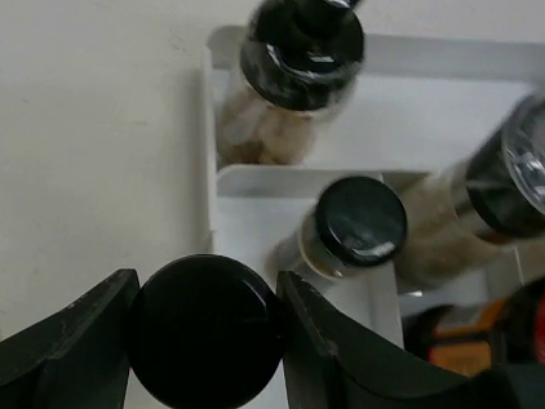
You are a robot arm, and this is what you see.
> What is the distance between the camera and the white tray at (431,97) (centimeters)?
36.4 centimeters
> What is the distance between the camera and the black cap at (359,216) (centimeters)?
21.1 centimeters
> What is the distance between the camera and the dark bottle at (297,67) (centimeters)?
22.8 centimeters
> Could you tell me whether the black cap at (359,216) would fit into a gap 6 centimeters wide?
yes
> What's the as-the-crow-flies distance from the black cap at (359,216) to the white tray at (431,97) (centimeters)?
20.1 centimeters
